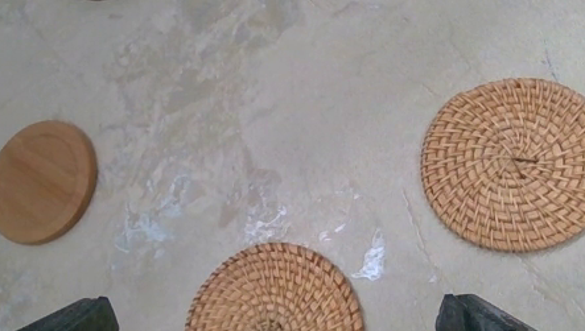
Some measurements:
[request] the camera and the spot at pixel 31,224 more than 80 centimeters apart? (Y/N)
[reply] N.
[request] Quick one: the spot at pixel 502,294 or the spot at pixel 284,236, which is farther out from the camera?
[reply] The spot at pixel 284,236 is deeper.
[request] From where this photo was taken, how far away is the spot at pixel 256,190? No need to be exact.
[reply] It's roughly 35 centimeters from the lens.
[request] Give the depth of the spot at pixel 174,267 relative to the camera. No need to be exact.
[reply] Roughly 35 centimeters from the viewpoint.
[request] How far away does the spot at pixel 377,265 sit from the point where this was shot? No need to be exact.
[reply] I'd estimate 31 centimeters.
